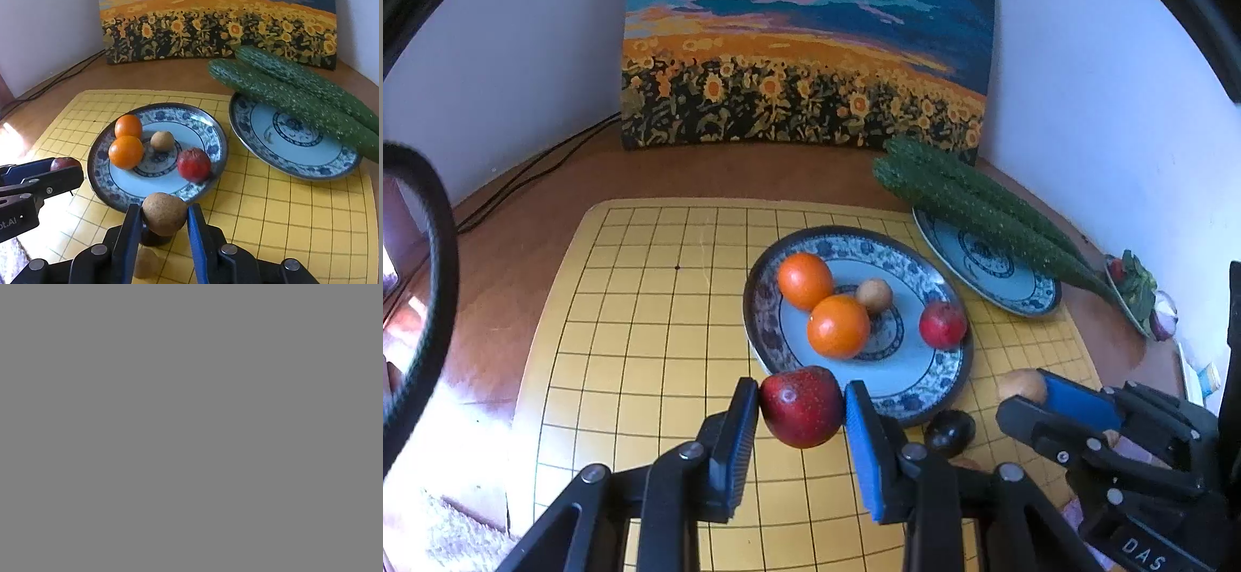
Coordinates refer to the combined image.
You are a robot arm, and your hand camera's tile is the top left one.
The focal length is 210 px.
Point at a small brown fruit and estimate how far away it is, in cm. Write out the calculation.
Position in the image: (162, 140)
Endpoints: (149, 142), (175, 142)
Size in the image = 175 − 149 = 26 px
Real size ≈ 2.6 cm
Depth = focal length × real size / size in the image = 210 × 2.6 / 26 = 21.0 cm
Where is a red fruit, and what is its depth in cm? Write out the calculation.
Position in the image: (193, 165)
Endpoints: (194, 147), (194, 183)
Size in the image = 183 − 147 = 36 px
Real size ≈ 3.0 cm
Depth = focal length × real size / size in the image = 210 × 3.0 / 36 = 17.5 cm
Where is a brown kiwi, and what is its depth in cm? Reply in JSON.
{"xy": [164, 214], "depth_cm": 11.0}
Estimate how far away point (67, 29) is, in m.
0.411
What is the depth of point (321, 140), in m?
0.190
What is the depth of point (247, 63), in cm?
25.6
